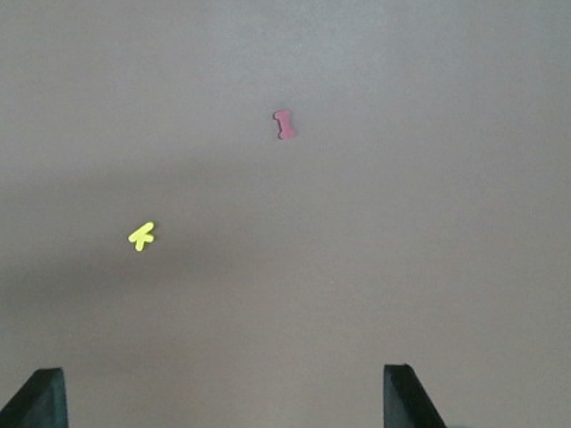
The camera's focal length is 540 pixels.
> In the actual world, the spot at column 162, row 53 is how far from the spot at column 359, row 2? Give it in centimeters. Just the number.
22.8
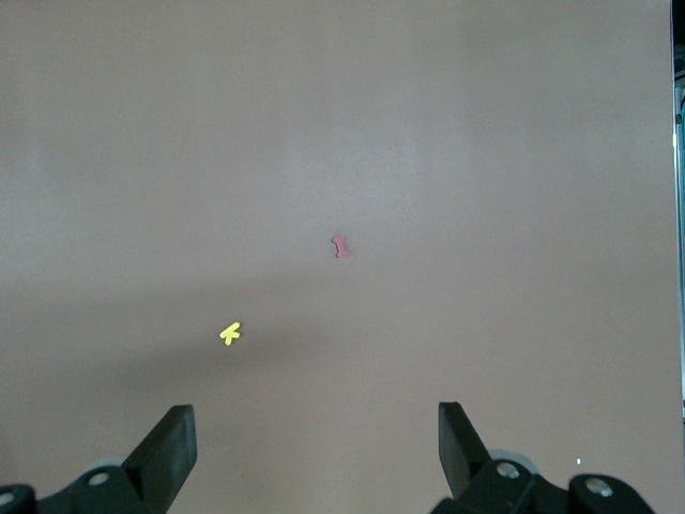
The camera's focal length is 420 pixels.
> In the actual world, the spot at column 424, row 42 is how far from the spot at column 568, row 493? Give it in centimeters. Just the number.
63.9
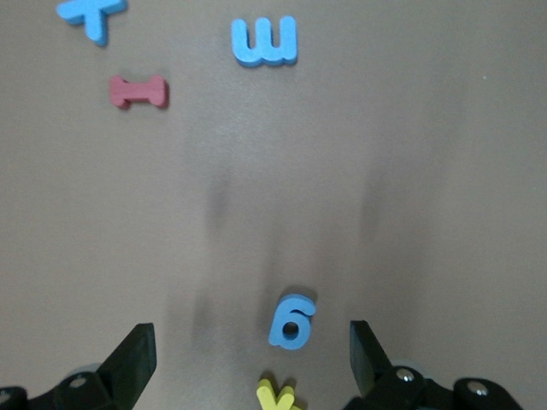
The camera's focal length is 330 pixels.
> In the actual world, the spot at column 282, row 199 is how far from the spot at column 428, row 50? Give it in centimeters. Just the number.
12.1
